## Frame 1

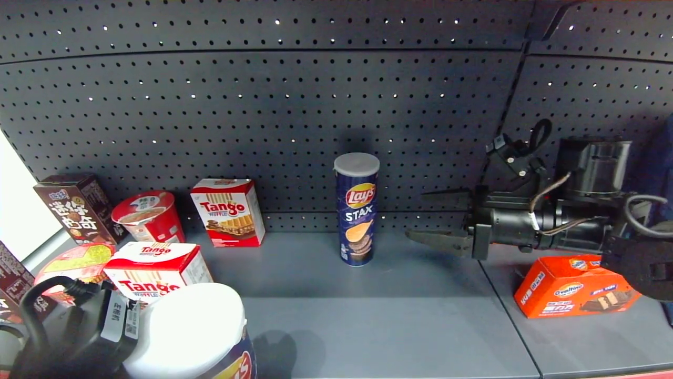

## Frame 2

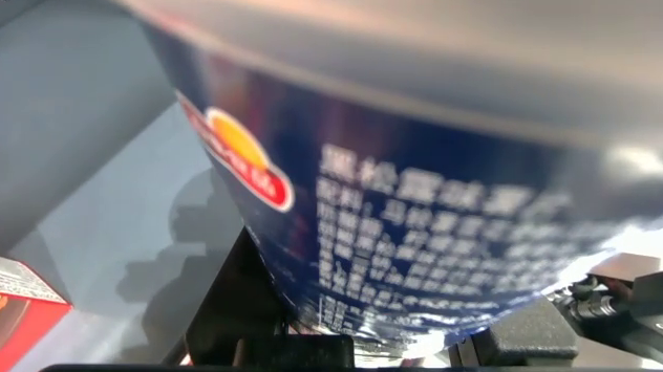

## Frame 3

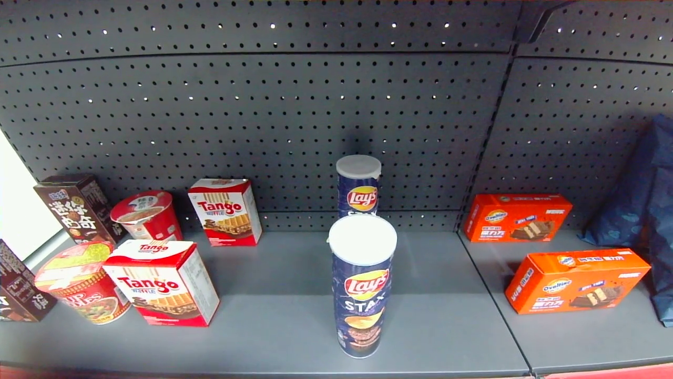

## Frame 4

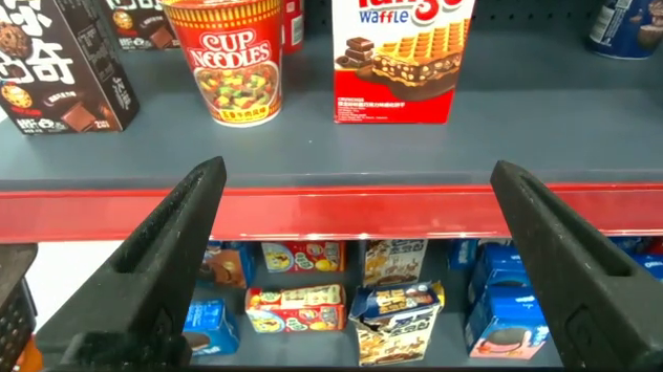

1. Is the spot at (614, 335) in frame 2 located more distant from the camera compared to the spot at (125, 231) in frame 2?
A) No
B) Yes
B)
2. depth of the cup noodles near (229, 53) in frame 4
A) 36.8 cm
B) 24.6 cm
B)
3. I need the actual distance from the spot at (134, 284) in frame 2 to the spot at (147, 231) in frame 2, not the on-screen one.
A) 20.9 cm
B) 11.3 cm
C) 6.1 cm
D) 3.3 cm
D)
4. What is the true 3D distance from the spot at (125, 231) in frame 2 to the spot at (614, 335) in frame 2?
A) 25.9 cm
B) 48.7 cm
B)
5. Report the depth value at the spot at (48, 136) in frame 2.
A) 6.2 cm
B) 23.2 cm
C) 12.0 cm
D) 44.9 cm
B)
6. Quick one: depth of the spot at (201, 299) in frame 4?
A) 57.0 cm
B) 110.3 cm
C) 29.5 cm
A)
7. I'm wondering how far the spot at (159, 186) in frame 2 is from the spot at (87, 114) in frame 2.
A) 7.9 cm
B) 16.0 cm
A)
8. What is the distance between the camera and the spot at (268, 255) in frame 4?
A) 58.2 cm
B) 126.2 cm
A)
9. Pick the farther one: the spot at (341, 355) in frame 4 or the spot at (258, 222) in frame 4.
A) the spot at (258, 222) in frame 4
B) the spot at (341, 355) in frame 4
B)
